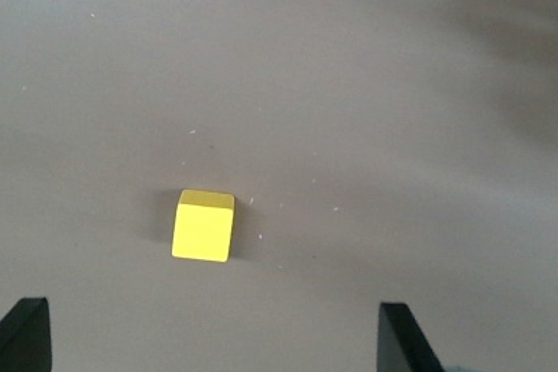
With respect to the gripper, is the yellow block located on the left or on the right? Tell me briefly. Easy: left.
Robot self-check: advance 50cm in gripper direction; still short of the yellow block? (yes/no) no
